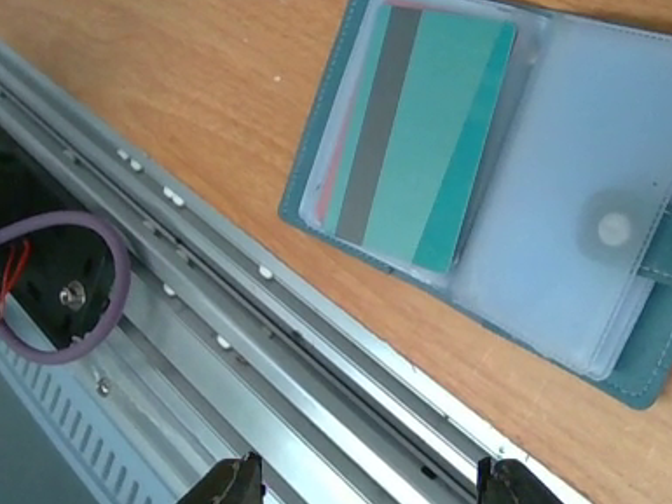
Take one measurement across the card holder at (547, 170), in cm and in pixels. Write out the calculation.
True span ≈ 9.7 cm
Edge pixels: (485, 325), (586, 20)
Apparent span = sqrt((586 - 485)^2 + (325 - 20)^2) = 321 px
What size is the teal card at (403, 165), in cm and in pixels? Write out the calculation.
True span ≈ 8.6 cm
Edge pixels: (379, 255), (446, 13)
Apparent span = sqrt((446 - 379)^2 + (255 - 13)^2) = 251 px
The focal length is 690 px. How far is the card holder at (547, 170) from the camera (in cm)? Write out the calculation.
Depth = focal length * true span / apparent span = 690 * 9.7 / 321 = 20.9 cm
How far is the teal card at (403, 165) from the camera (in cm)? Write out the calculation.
Depth = focal length * true span / apparent span = 690 * 8.6 / 251 = 23.6 cm
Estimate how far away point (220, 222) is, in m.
0.313
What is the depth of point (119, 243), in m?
0.338
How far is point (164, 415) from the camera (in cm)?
32.5
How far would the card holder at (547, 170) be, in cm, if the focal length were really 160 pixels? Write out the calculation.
Depth = focal length * true span / apparent span = 160 * 9.7 / 321 = 4.8 cm
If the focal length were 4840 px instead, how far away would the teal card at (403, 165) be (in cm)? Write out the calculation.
Depth = focal length * true span / apparent span = 4840 * 8.6 / 251 = 165.8 cm
